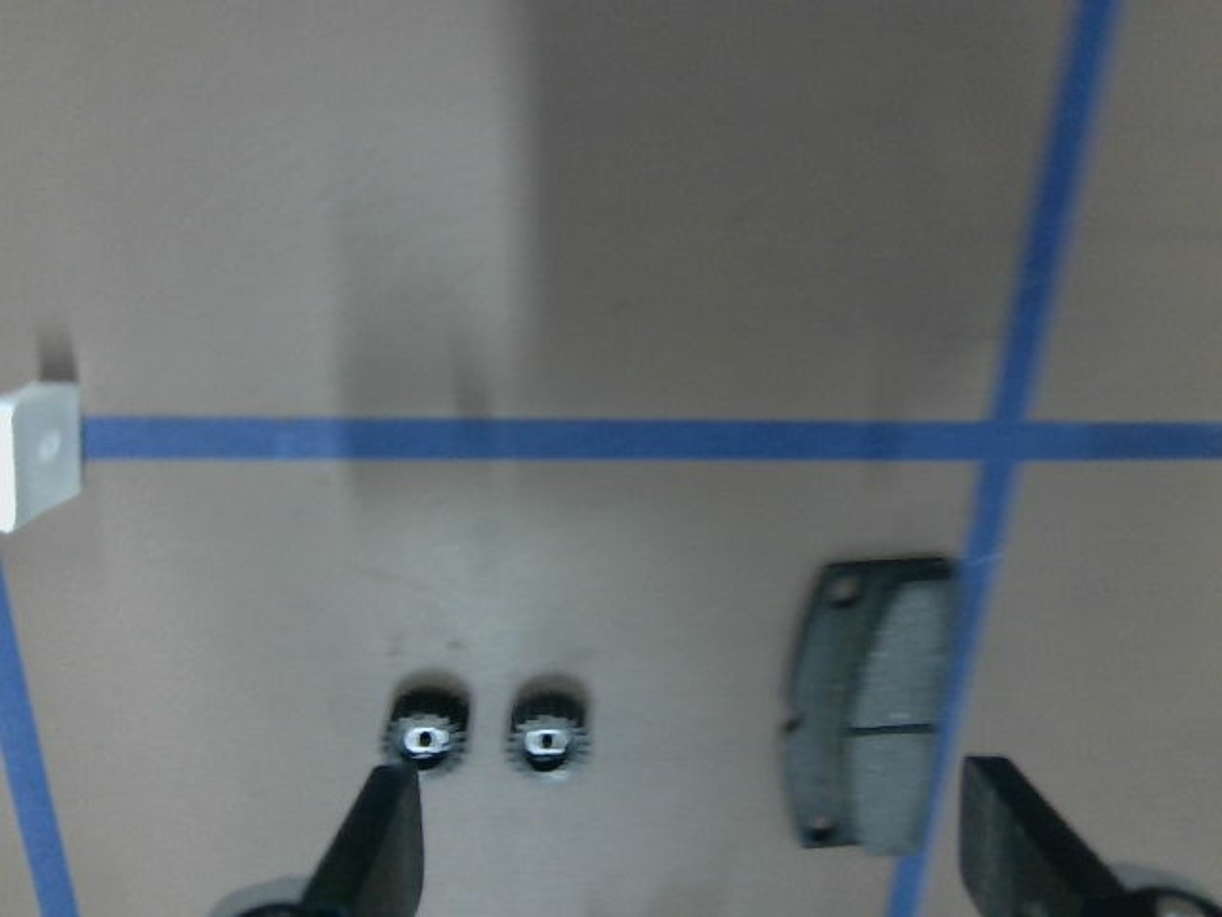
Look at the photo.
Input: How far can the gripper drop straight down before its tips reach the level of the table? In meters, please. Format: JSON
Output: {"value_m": 0.069}
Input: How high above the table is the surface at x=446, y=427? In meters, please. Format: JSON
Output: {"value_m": 0.000}
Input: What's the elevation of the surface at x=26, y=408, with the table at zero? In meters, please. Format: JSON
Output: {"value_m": 0.020}
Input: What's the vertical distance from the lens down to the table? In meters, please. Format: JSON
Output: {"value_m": 0.198}
